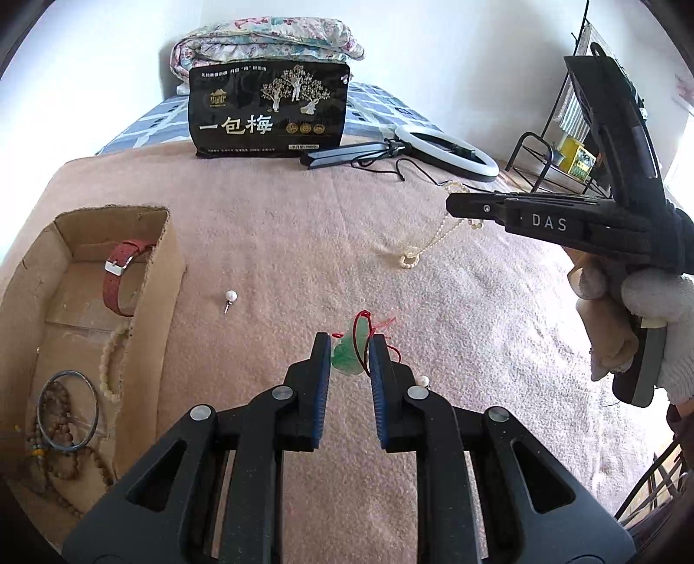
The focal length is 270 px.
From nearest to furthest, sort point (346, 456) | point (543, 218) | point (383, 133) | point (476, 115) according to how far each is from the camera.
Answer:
point (543, 218) < point (346, 456) < point (383, 133) < point (476, 115)

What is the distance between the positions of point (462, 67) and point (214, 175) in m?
1.739

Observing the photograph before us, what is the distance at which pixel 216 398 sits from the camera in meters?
0.149

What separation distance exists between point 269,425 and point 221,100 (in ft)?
1.333

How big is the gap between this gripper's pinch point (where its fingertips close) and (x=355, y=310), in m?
0.088

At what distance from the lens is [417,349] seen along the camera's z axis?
0.663 feet

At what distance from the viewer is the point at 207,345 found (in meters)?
0.171

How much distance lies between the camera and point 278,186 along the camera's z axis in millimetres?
322

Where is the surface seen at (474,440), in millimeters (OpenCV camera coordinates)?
(37, 48, 60)

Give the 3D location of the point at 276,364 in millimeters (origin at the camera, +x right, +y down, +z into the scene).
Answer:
(-49, 63, 175)

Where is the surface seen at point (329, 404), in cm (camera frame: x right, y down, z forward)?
(-1.2, 8.7, 16.3)

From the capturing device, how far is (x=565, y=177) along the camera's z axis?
6.015 ft

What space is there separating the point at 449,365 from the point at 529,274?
0.205 m

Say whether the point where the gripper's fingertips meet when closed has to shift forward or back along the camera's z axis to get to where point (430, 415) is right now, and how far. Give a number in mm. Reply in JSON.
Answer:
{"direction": "back", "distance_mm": 65}

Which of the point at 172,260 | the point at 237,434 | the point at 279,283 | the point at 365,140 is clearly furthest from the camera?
the point at 365,140

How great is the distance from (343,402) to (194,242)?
0.663ft

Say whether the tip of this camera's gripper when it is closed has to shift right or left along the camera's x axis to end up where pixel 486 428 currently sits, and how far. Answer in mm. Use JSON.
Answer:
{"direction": "right", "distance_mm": 39}

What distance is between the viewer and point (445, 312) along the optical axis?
9.17 inches

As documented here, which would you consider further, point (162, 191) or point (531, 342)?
point (162, 191)

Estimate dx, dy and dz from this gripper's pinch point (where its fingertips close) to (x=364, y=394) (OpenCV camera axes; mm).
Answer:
(11, 49, 41)

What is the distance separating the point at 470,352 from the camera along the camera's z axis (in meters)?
0.207

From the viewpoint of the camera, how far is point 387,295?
0.770 ft

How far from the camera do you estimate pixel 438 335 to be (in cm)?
21.5

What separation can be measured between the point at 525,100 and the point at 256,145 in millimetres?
2143

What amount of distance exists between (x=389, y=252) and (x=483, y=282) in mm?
114

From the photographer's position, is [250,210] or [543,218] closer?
[543,218]
